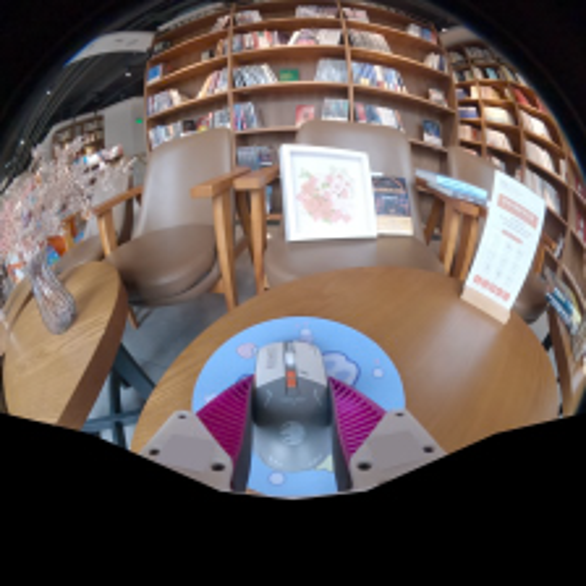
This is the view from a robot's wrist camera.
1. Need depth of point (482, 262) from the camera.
10.2 in.
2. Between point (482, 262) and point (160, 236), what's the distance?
38.2 in.
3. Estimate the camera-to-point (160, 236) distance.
30.2 in.
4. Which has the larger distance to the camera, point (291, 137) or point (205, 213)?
Point (291, 137).
